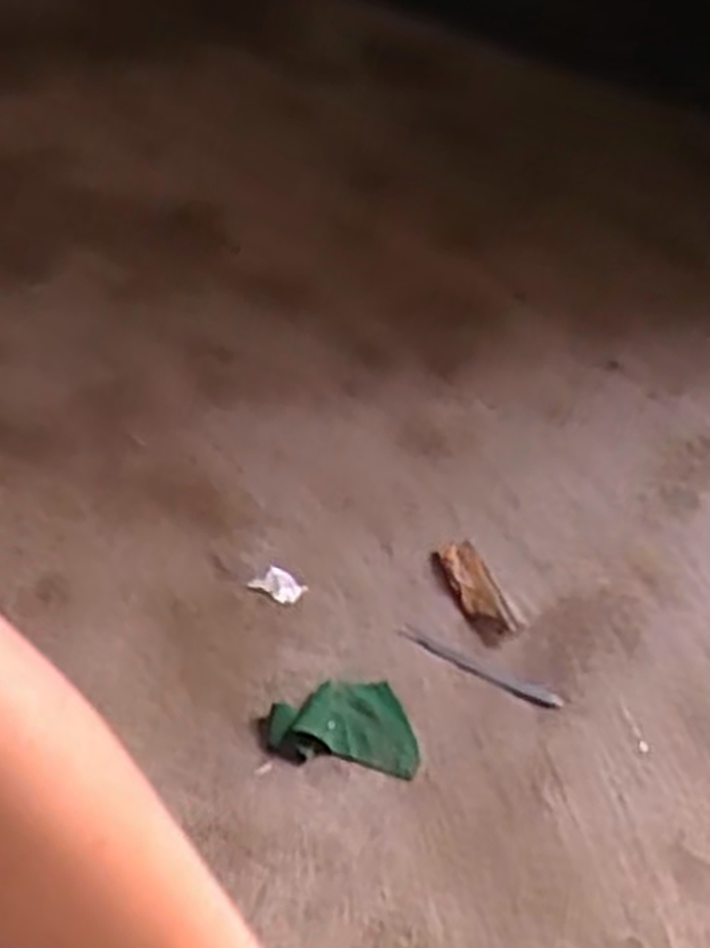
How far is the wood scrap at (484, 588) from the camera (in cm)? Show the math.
Edge pixels: (444, 544), (507, 635)
Actual span ≈ 7.6 cm
Apparent span = √((507 − 444)² + (635 − 544)²) = 111 px
Focal length ≈ 1070 px
Depth = focal length × actual span ÷ apparent span = 1070 × 7.6 ÷ 111 = 73.3 cm
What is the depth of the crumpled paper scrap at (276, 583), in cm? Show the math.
Edge pixels: (253, 577), (299, 600)
Actual span ≈ 3.5 cm
Apparent span = √((299 − 253)² + (600 − 577)²) = 51 px
Depth = focal length × actual span ÷ apparent span = 1070 × 3.5 ÷ 51 = 73.4 cm
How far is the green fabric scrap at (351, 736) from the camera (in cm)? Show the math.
Edge pixels: (261, 723), (419, 751)
Actual span ≈ 9.7 cm
Apparent span = √((419 − 261)² + (751 − 723)²) = 160 px
Depth = focal length × actual span ÷ apparent span = 1070 × 9.7 ÷ 160 = 64.9 cm
